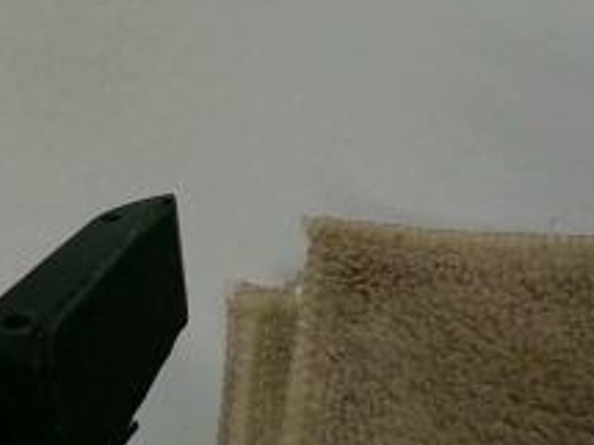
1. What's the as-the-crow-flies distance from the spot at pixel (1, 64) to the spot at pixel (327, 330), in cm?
16.4
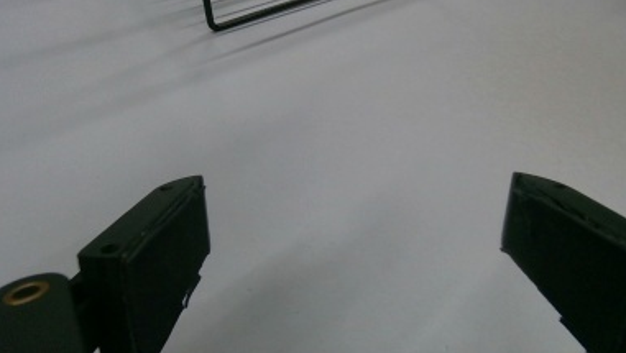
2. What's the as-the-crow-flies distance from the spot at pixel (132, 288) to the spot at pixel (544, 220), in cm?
8.4
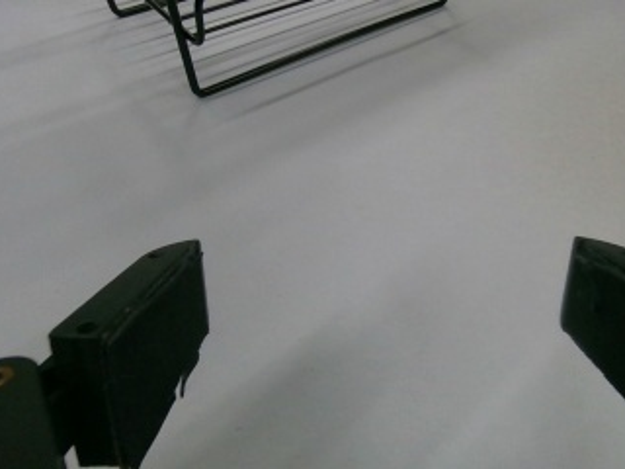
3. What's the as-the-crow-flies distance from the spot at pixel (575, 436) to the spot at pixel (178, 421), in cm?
12.2
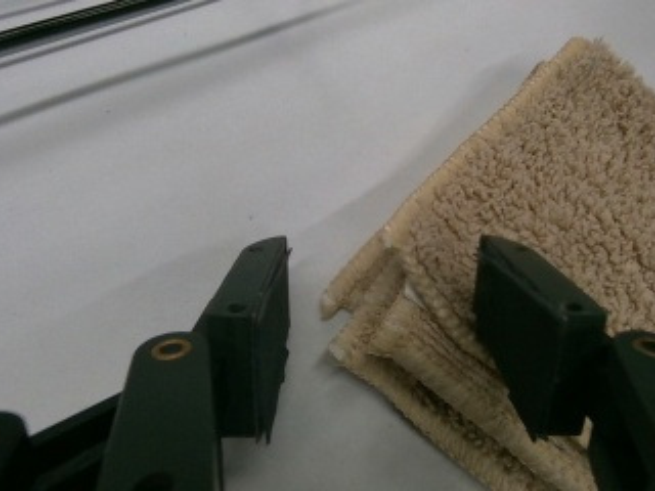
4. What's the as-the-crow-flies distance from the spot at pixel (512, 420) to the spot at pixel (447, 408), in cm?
1.9
